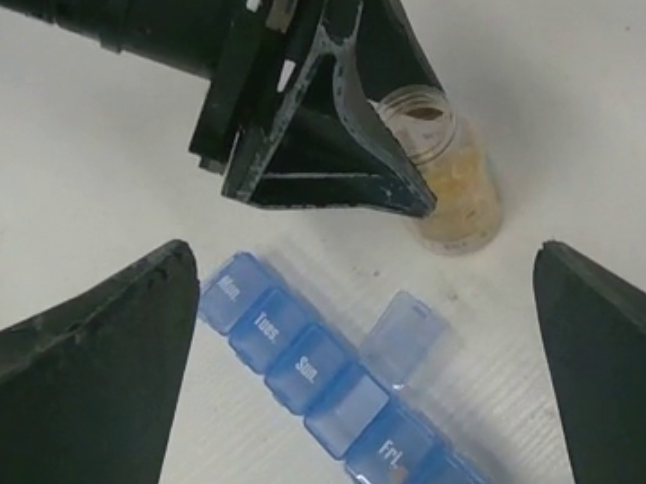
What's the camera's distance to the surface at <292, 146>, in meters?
0.252
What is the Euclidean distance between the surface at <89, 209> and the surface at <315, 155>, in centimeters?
23.9
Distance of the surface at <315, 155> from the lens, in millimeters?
257
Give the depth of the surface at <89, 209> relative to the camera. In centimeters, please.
44.8
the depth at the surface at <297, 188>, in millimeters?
274
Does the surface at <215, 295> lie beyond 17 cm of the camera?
Yes
